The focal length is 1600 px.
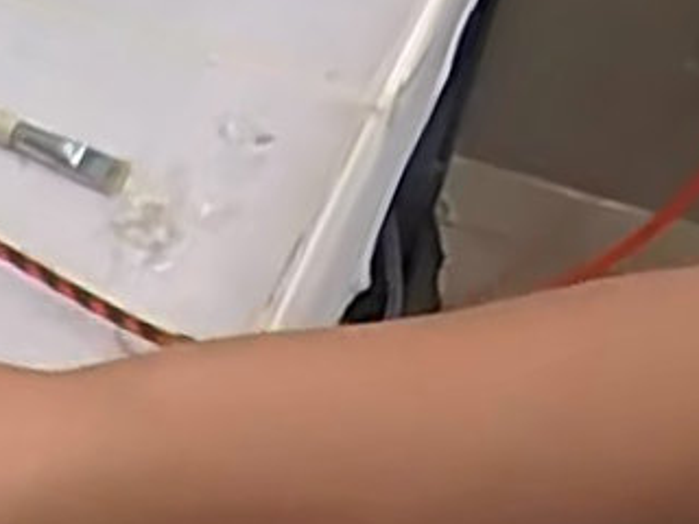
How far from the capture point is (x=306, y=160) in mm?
509

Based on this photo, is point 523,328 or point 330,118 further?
point 330,118

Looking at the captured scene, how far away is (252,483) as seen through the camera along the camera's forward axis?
0.348m

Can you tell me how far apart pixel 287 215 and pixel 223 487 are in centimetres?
16.2

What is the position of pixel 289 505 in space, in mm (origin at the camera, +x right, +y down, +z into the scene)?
(-13, 53, 355)

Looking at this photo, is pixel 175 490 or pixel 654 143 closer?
pixel 175 490

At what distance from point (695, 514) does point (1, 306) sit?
0.196 meters

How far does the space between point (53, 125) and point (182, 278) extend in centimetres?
8.1

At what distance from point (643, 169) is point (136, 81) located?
0.618 meters

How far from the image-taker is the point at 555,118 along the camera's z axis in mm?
1053

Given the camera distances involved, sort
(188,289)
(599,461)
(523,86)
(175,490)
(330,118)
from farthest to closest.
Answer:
1. (523,86)
2. (330,118)
3. (188,289)
4. (599,461)
5. (175,490)

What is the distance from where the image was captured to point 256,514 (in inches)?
13.90

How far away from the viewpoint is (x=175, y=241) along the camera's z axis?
0.482 meters

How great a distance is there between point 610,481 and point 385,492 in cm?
5.5

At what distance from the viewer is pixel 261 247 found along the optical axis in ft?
1.585

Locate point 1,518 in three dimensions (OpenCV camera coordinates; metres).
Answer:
(-0.070, 0.051, 0.319)

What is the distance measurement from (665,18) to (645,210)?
19.0 cm

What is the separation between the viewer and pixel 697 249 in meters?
1.095

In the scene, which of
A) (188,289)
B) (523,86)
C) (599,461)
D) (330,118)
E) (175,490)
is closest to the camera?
(175,490)

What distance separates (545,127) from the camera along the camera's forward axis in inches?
41.77

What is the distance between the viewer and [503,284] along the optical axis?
115.0cm

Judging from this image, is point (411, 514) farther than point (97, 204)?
No

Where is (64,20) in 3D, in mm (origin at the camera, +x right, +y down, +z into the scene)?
(-100, -85, 556)
